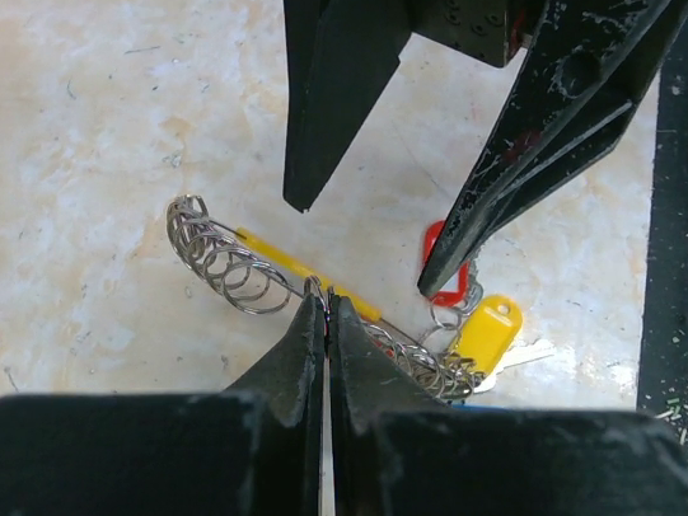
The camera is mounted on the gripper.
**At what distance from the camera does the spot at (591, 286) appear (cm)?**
approximately 25 cm

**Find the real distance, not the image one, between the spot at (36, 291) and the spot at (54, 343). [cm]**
approximately 3 cm

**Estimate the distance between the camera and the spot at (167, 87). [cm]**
approximately 32 cm

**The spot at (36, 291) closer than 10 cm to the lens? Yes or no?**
no

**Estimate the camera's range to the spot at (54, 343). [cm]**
approximately 25 cm

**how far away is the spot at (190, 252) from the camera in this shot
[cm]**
approximately 17 cm

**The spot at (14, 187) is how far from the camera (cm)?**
approximately 29 cm

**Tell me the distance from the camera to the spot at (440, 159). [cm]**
approximately 29 cm

